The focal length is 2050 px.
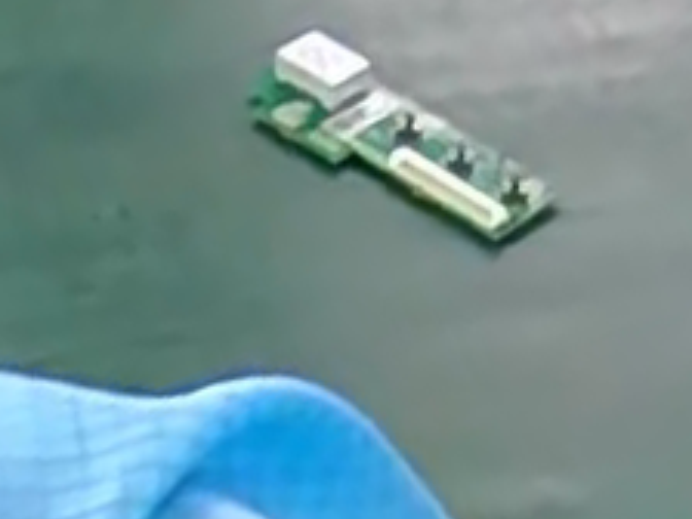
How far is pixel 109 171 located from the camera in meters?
0.589

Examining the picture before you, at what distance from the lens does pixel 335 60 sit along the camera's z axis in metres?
0.629

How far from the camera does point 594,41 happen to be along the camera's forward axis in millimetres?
666

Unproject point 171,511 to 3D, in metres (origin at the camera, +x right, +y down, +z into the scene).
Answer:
(-0.022, 0.031, 0.258)

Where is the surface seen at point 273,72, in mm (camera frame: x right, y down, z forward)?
(-22, -58, 630)

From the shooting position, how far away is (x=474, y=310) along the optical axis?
1.827 ft

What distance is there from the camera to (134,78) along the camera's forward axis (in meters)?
0.632

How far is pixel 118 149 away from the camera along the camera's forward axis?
0.598m

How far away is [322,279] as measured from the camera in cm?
56.5

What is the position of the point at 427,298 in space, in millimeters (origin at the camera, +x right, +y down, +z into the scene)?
(22, 10, 563)

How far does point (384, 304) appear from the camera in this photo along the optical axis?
22.04 inches

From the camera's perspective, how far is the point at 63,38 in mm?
643
